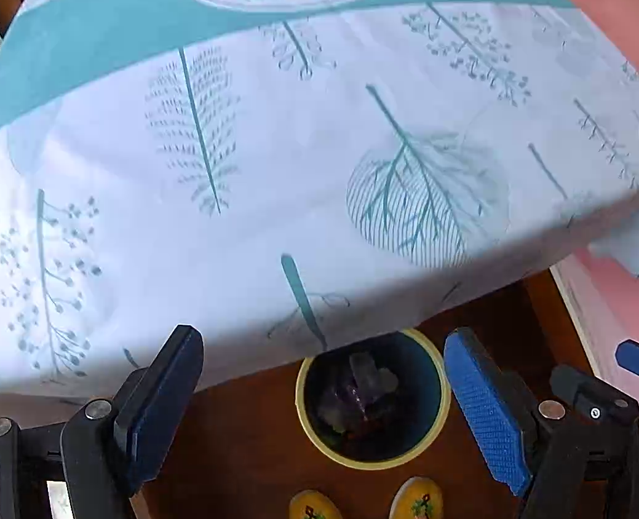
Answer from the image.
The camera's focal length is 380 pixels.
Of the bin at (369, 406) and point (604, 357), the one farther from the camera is the bin at (369, 406).
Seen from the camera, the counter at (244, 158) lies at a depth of 20.1 centimeters.
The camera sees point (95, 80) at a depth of 22.8 centimeters.
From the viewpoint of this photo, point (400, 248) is 18.3 centimeters away.
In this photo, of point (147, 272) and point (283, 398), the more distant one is point (283, 398).
